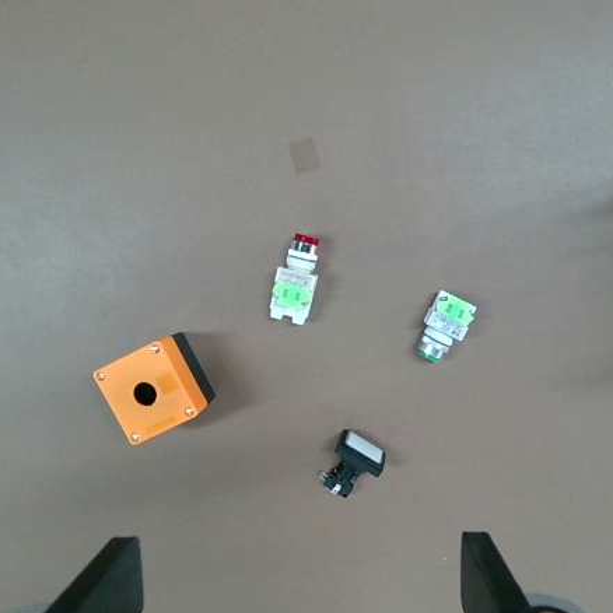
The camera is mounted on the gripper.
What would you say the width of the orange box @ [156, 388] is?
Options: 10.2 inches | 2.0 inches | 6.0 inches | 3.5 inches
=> 3.5 inches
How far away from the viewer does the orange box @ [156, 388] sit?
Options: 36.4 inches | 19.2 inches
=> 19.2 inches
